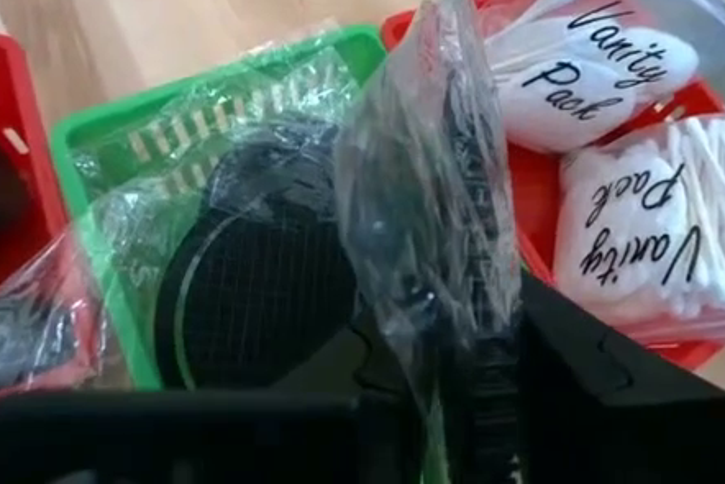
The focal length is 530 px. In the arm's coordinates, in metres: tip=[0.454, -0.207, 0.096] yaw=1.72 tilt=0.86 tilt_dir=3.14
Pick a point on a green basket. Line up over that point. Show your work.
Green basket: at (125, 161)
Going straight down, the gripper lands at: (465, 281)
Offset right in the picture ≈ -0.093 m
Offset up in the picture ≈ 0.050 m
Picture right, in the arm's axes = (cos(yaw), sin(yaw)) = (cos(1.72), sin(1.72)) = (-0.149, 0.989)
Picture up, in the arm's axes = (-sin(yaw), cos(yaw)) = (-0.989, -0.149)
Move = offset right × picture right + offset up × picture up = -0.093 × (-0.149, 0.989) + 0.050 × (-0.989, -0.149) = (-0.036, -0.099) m
Goal = tip + move = (0.454, -0.207) + (-0.036, -0.099) = (0.418, -0.306) m
Distance to move = √((-0.036)² + (-0.099)²) = 0.105 m
Already lined up (within 0.02 m)? 0.105 ≥ 0.02, so no
